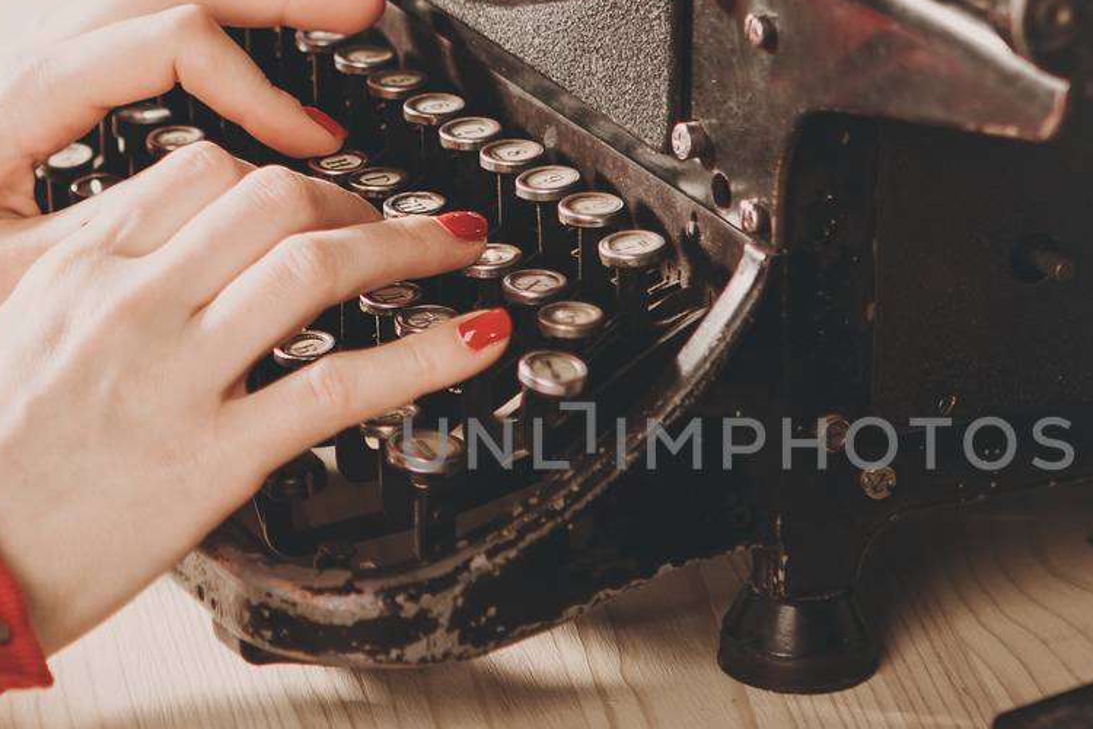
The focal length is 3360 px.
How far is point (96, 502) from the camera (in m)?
0.887
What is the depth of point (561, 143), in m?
1.015
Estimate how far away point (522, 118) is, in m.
1.037
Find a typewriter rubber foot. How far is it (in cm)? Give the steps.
Position in the image: (797, 643)
Edge pixels: (717, 637), (876, 649)
Apparent size = √((876 - 717)² + (649 - 637)²) = 159 px
Actual size ≈ 4.5 cm
Depth = focal length × actual size / apparent size = 3360 × 4.5 / 159 = 95.1 cm
